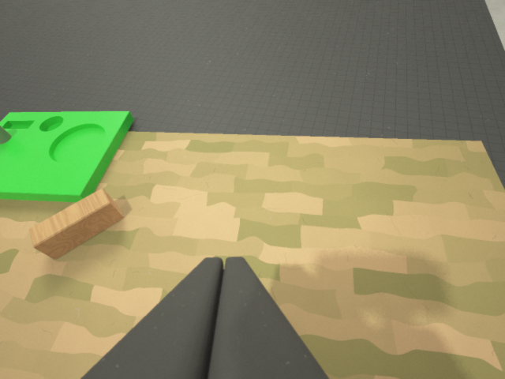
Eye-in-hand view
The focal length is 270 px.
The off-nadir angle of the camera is 37°.
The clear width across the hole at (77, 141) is 5 centimeters.
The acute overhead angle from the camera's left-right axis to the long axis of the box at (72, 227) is 37°.
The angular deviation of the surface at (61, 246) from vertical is 0°.
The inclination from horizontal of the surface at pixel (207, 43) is 0°.
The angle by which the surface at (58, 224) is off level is 0°.
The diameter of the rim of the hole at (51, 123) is 2 centimeters.
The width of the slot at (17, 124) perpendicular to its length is 1 centimeter.
